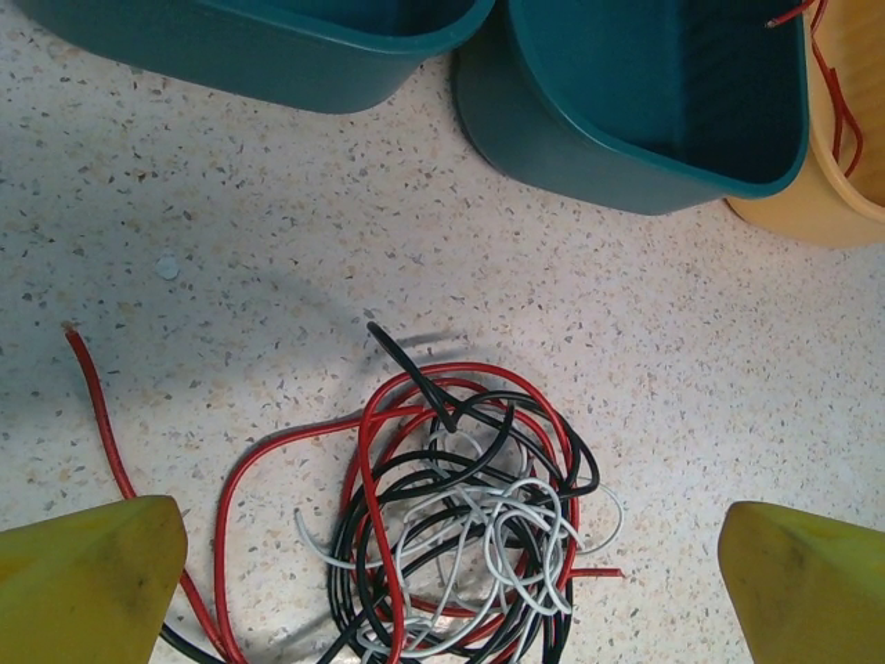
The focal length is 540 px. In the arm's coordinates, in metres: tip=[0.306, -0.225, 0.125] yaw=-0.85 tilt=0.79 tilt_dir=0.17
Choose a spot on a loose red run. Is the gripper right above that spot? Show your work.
Loose red run: at (103, 415)
Spot straight below the gripper: (304, 476)
Offset right in the picture: about -0.063 m
Offset up in the picture: about 0.021 m
Picture right, in the arm's axes = (cos(yaw), sin(yaw)) = (cos(-0.85), sin(-0.85)) = (0.660, -0.751)
Picture up, in the arm's axes = (-sin(yaw), cos(yaw)) = (0.751, 0.660)
Move = offset right * picture right + offset up * picture up = -0.063 * (0.660, -0.751) + 0.021 * (0.751, 0.660) = (-0.026, 0.061) m
New position = tip + move = (0.306, -0.225) + (-0.026, 0.061) = (0.280, -0.164) m
Distance to move = sqrt((-0.026)^2 + 0.061^2) = 0.066 m
Lined up (within 0.02 m)? 0.066 >= 0.02, so no
